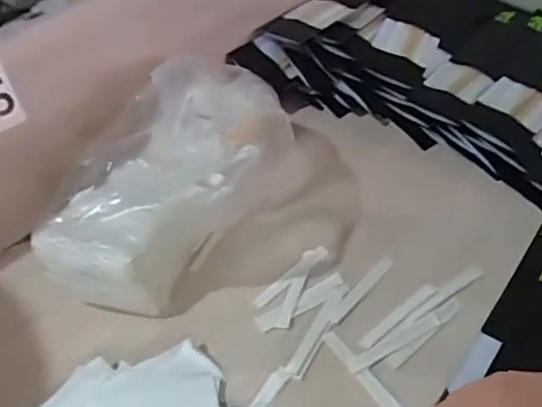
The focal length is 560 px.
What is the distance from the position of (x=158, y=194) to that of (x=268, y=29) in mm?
285

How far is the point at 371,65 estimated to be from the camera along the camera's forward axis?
2.212 ft

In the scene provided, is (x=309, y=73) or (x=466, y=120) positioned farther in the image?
(x=309, y=73)

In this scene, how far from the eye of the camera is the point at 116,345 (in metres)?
0.537

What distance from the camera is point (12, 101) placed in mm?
560

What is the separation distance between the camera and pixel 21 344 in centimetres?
64.1

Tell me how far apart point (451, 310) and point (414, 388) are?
3.20 inches

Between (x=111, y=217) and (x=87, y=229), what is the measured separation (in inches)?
0.89

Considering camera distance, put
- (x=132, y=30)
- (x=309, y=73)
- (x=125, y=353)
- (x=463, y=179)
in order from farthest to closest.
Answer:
(x=132, y=30) > (x=309, y=73) > (x=463, y=179) > (x=125, y=353)

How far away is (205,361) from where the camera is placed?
48.9 cm

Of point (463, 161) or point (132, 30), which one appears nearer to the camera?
point (463, 161)

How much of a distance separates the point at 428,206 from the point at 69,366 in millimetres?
384

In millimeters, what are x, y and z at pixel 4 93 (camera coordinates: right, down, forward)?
(-255, -105, 552)

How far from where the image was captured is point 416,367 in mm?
462

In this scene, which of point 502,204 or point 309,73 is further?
point 309,73

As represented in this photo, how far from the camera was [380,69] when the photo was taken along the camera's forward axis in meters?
0.670

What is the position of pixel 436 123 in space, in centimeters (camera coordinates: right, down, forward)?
(18.9, -9.1, 63.1)

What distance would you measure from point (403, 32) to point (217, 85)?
25.3 cm

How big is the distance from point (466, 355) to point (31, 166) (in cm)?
46.7

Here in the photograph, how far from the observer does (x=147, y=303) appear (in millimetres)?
525

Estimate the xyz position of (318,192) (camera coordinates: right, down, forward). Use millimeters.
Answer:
(51, -12, 609)

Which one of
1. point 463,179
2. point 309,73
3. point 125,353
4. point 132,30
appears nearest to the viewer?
point 125,353

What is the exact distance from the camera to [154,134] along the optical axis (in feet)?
1.963
